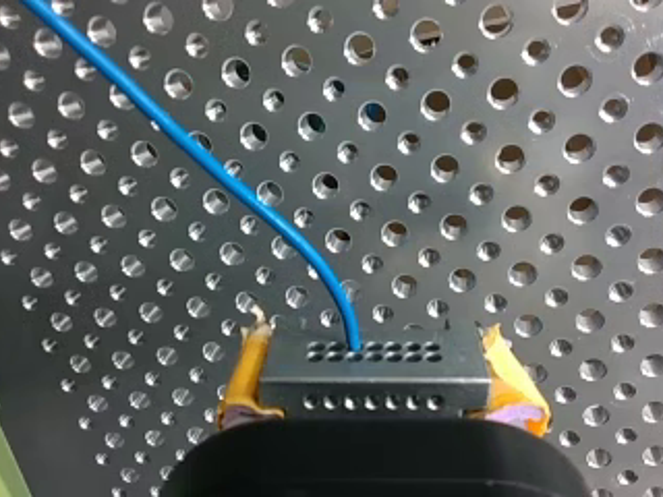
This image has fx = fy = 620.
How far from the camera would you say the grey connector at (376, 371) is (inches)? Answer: About 4.3 inches from the camera.
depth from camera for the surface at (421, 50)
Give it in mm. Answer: That's 186 millimeters.
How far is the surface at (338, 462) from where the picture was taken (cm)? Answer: 8.0 centimeters, roughly.
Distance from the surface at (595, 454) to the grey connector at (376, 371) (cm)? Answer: 16.6 centimeters
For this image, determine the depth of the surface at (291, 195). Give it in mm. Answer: Somewhere near 213 millimeters.
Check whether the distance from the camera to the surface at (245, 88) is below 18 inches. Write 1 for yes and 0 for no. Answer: 1
